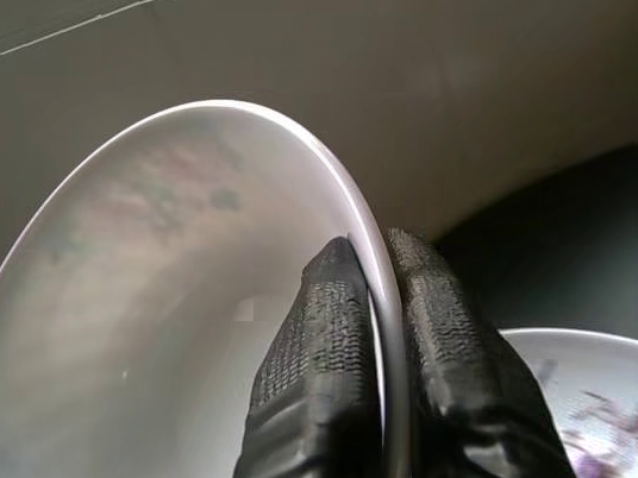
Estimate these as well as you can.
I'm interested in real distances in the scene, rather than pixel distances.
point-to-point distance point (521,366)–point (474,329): 0.7 cm
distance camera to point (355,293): 7.2 cm
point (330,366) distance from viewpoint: 6.2 cm
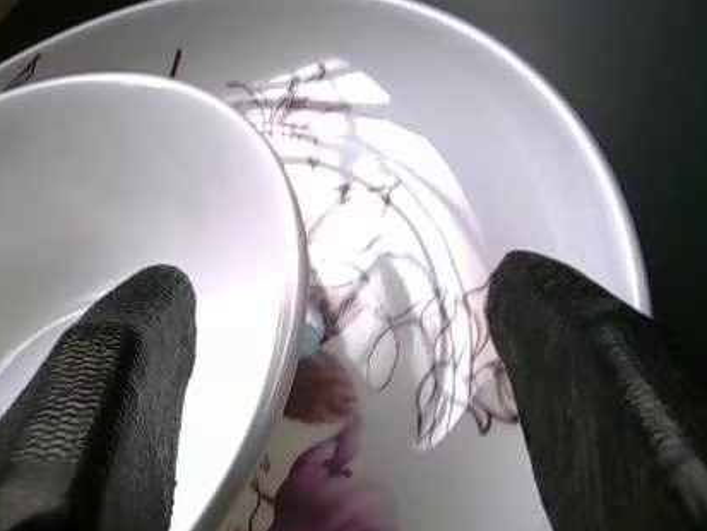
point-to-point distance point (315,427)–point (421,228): 4.9 cm
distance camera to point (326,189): 16.8 cm
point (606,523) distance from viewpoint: 7.4 cm
